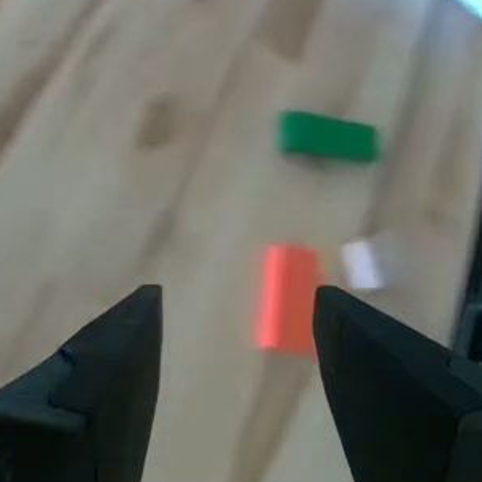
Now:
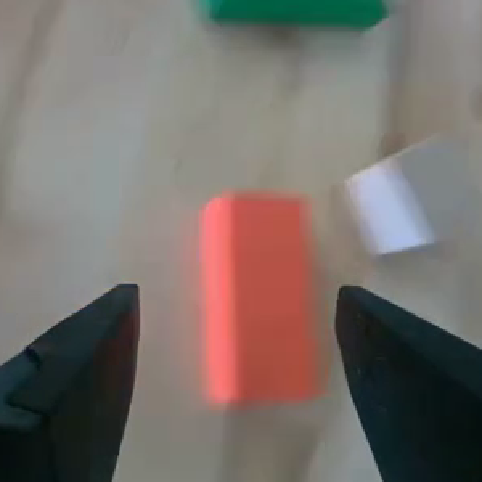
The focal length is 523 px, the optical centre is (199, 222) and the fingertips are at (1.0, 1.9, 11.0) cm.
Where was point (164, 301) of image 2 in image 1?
[239, 295]
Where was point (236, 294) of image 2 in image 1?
[280, 295]
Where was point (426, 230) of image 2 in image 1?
[380, 280]
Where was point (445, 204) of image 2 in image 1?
[395, 268]
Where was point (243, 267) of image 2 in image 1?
[285, 282]
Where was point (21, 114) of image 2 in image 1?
[186, 191]
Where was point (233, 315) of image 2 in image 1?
[277, 305]
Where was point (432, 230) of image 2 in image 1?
[384, 281]
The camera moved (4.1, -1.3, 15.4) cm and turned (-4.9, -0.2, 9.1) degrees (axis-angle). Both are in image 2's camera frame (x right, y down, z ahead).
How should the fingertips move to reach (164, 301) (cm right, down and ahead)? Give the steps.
In image 1: (239, 295)
Lens distortion: small
Corrected for the turn = (239, 295) rotated by (4.9, 0.2, -9.1) degrees = (248, 243)
Shift in x = 248 − 164 = 84 px
Pixels from centre = 248 − 199 = 49 px
Depth = (focal length × move right − pixels from centre × move ahead) / shift = (523 × 4.1 − 49 × 15.4) / 84 = (2144.3 − 754.6) / 84 = 1389.7 / 84 = 16.5 cm
Right of the camera = (x − centre x) × depth / focal length = (164 − 199) × 16.5 / 523 = -1.1 cm
Down from the camera = (y − centre y) × depth / focal length = (301 − 222) × 16.5 / 523 = 2.5 cm
Offset = (right, down, depth) − fingertips = (-1.1, 2.5, 16.5) − (1.0, 1.9, 11.0) = (-2.1, 0.6, 5.5) cm
Is that point where the fingertips would close? no
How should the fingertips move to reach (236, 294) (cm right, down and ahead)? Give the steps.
In image 1: (280, 295)
Lens distortion: small
Corrected for the turn = (280, 295) rotated by (4.9, 0.2, -9.1) degrees = (288, 236)
Shift in y = 236 − 294 = -58 px
Pixels from centre = 236 − 222 = 14 px
Depth = (focal length × move down − pixels from centre × move ahead) / shift = (523 × (-1.3) − 14 × 15.4) / (-58) = (-679.9 − 215.6) / (-58) = -895.5 / (-58) = 15.4 cm
Right of the camera = (x − centre x) × depth / focal length = (236 − 199) × 15.4 / 523 = 1.1 cm
Down from the camera = (y − centre y) × depth / focal length = (294 − 222) × 15.4 / 523 = 2.1 cm
Offset = (right, down, depth) − fingertips = (1.1, 2.1, 15.4) − (1.0, 1.9, 11.0) = (0.1, 0.2, 4.4) cm
Is that point where the fingertips would close? no
